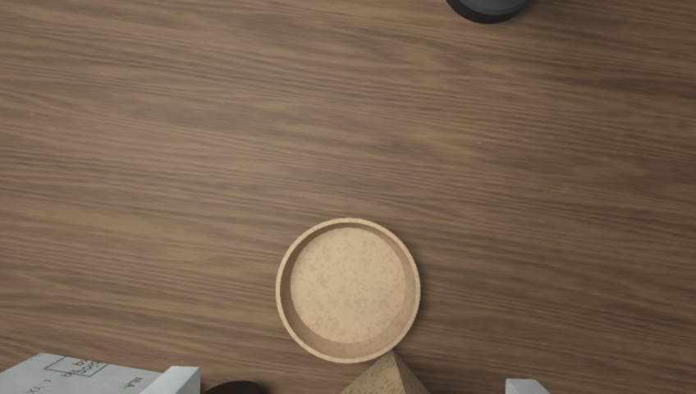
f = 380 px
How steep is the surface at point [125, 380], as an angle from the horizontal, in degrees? 90 deg
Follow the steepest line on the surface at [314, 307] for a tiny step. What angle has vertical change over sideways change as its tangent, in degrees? 0 deg
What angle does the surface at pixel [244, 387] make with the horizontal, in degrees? 90 deg
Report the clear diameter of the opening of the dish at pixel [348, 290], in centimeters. 11.4 cm
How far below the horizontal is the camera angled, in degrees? 89 deg
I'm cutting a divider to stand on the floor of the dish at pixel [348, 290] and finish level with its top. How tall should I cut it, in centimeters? 1.9 cm
